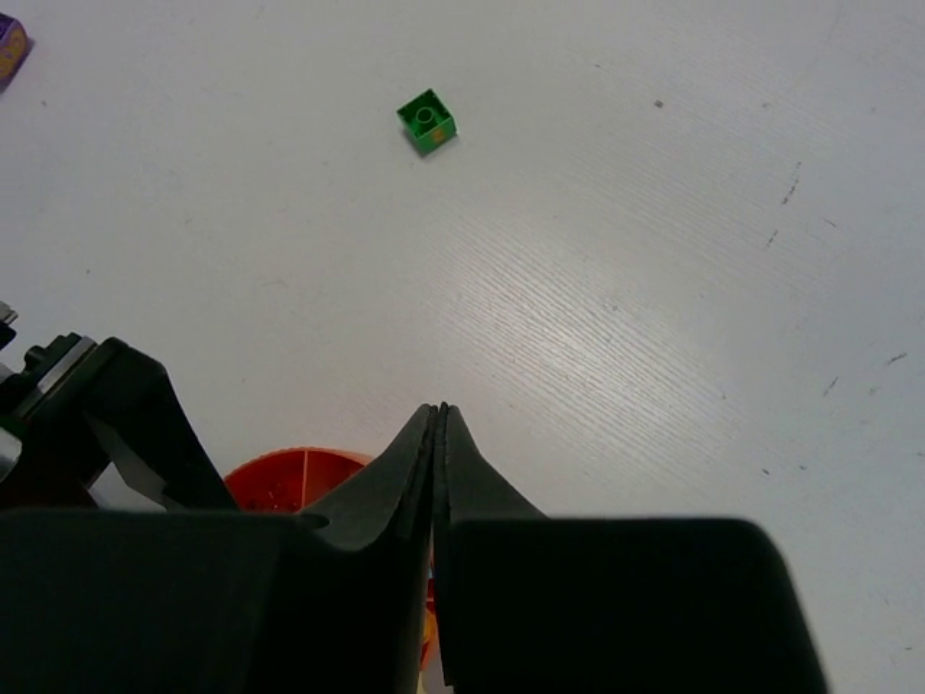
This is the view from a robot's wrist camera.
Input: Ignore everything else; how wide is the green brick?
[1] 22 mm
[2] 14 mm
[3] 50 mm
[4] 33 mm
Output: 4
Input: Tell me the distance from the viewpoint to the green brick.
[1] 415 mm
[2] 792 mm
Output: 1
